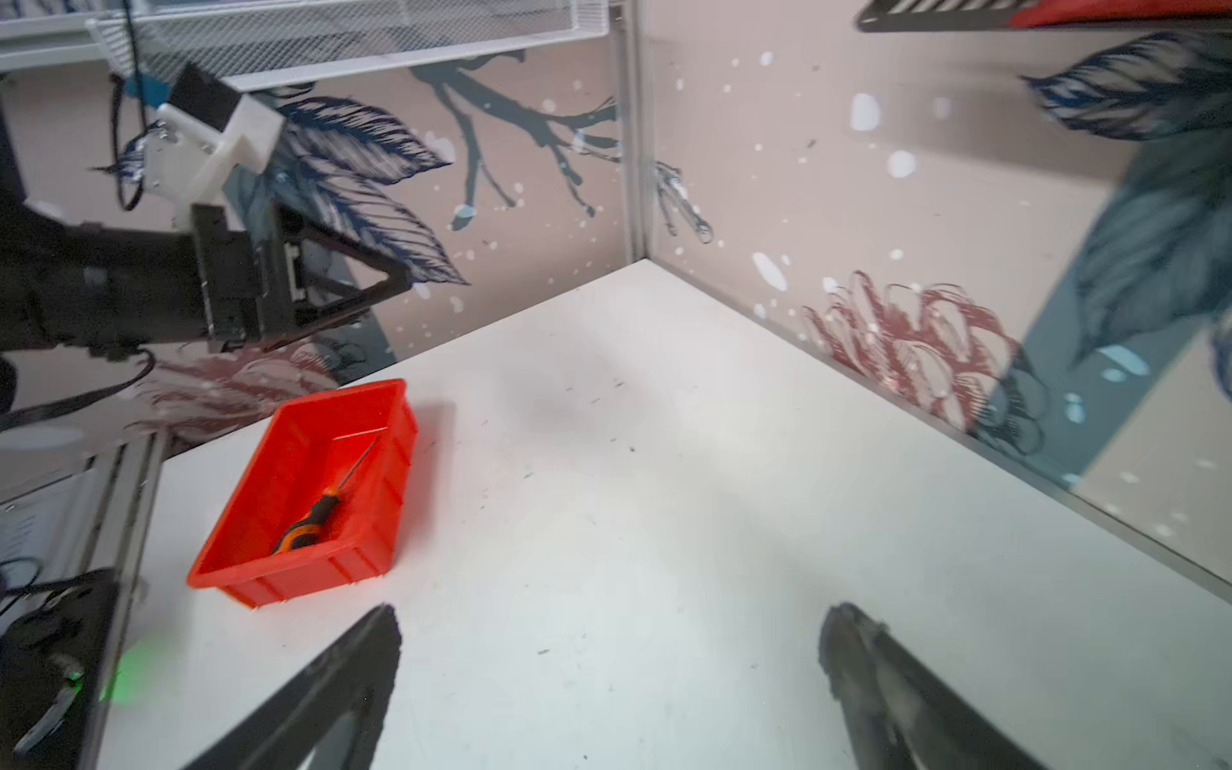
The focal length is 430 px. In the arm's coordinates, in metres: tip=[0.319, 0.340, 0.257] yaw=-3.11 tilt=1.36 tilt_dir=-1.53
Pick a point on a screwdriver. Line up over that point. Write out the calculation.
Screwdriver: at (327, 504)
Going straight down, the gripper lands: below the image
Offset right in the image ≈ -0.284 m
Offset up in the image ≈ 0.213 m
Image right, in the arm's axes = (cos(yaw), sin(yaw)) = (cos(-3.11), sin(-3.11)) = (-1.000, -0.032)
Image up, in the arm's axes = (-sin(yaw), cos(yaw)) = (0.032, -1.000)
Move = offset right × image right + offset up × image up = -0.284 × (-1.000, -0.032) + 0.213 × (0.032, -1.000) = (0.291, -0.204) m
Goal = tip + move = (0.319, 0.340) + (0.291, -0.204) = (0.610, 0.136) m
Length of the move = √(0.291² + (-0.204)²) = 0.355 m
Lined up to begin with (within 0.02 m)? 0.355 ≥ 0.02, so no
